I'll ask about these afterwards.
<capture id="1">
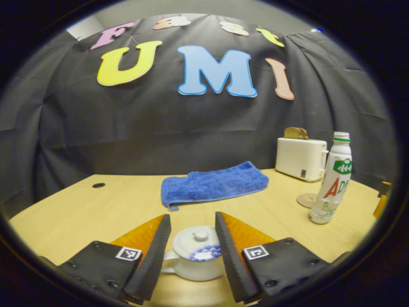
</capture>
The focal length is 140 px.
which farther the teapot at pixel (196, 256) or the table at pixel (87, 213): the table
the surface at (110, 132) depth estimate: 50.9 centimeters
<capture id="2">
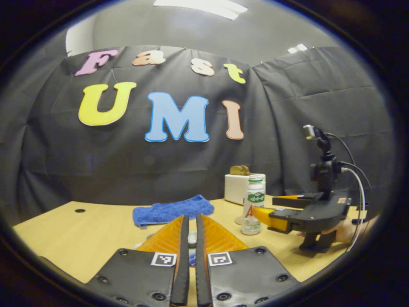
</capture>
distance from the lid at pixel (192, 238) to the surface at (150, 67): 101.0 centimeters
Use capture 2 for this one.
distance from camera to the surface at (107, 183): 56.8 centimeters
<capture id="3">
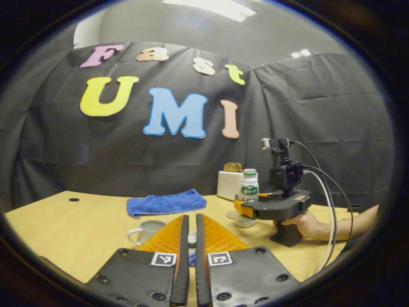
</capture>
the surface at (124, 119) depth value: 61.8 centimeters
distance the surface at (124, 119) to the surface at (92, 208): 52.6 centimeters
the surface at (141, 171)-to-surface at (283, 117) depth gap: 22.2 centimeters
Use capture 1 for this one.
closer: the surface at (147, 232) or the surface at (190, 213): the surface at (147, 232)
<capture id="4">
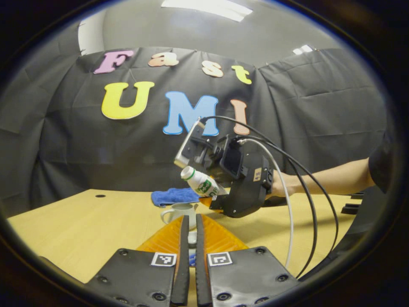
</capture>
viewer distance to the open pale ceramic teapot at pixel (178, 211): 30.8 centimeters
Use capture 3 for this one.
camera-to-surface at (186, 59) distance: 81.7 centimeters
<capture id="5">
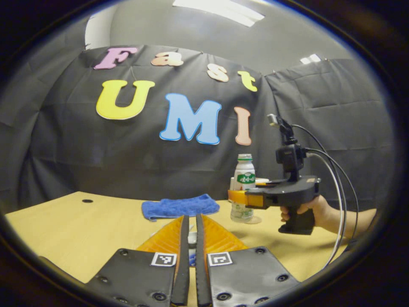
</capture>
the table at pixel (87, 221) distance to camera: 26.4 centimeters
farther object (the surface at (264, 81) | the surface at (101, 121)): the surface at (264, 81)
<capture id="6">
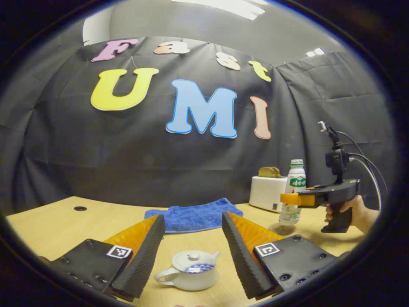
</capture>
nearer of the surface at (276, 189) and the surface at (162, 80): the surface at (276, 189)
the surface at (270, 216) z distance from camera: 44.5 centimeters
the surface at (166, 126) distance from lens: 57.4 centimeters
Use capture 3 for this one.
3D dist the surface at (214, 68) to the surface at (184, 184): 101.1 centimeters
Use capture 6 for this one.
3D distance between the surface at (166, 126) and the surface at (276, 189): 55.8 centimeters
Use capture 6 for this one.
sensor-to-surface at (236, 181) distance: 66.1 centimeters
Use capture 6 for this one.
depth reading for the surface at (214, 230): 36.8 centimeters
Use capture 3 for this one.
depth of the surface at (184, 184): 73.8 centimeters
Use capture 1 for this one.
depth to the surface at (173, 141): 54.7 centimeters
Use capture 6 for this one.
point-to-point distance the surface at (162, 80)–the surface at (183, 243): 77.4 centimeters
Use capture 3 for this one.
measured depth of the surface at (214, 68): 91.1 centimeters
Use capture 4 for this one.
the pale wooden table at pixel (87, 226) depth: 21.7 centimeters
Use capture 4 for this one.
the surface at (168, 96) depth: 79.4 centimeters
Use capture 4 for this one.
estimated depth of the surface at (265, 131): 99.3 centimeters
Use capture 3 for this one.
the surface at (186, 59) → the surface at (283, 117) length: 87.6 centimeters
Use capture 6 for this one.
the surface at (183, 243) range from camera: 27.5 centimeters
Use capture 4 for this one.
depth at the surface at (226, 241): 8.0 centimeters
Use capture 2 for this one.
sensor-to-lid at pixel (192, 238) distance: 9.3 centimeters
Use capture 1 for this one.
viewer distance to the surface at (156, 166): 56.6 centimeters
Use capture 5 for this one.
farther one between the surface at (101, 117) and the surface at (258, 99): the surface at (258, 99)
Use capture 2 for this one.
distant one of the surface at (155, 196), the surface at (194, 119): the surface at (194, 119)
